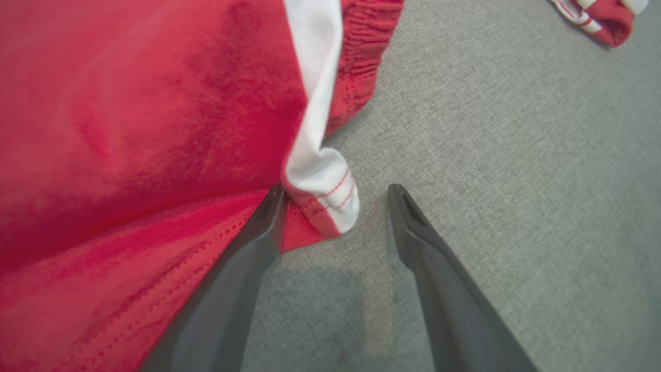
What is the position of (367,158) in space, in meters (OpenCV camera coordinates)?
(0.017, -0.008, 0.111)

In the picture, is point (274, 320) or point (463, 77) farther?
point (463, 77)

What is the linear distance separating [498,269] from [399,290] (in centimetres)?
4.6

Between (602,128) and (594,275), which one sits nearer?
(594,275)

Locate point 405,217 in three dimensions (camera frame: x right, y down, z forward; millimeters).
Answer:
(25, 13, 83)

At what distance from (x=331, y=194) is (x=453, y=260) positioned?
41 millimetres

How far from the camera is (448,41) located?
0.471ft

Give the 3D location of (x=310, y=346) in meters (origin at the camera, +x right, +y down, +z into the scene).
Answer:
(-0.007, 0.058, 0.086)

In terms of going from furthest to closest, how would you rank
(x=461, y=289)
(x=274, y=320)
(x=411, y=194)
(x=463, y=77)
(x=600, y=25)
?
(x=600, y=25), (x=463, y=77), (x=411, y=194), (x=274, y=320), (x=461, y=289)

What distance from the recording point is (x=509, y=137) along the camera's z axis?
12.7cm

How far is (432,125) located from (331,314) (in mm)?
94

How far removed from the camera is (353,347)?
0.289 feet

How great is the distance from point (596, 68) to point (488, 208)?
0.149 m

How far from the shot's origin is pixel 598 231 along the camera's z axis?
0.122m

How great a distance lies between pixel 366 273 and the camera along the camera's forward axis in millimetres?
96

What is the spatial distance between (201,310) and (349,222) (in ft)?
0.177

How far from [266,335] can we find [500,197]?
114 mm

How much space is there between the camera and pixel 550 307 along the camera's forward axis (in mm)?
107

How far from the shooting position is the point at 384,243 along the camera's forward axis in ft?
0.330

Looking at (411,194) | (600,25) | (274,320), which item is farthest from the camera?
(600,25)

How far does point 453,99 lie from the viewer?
12.9cm

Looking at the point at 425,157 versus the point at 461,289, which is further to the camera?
the point at 425,157

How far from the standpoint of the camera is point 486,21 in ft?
0.510
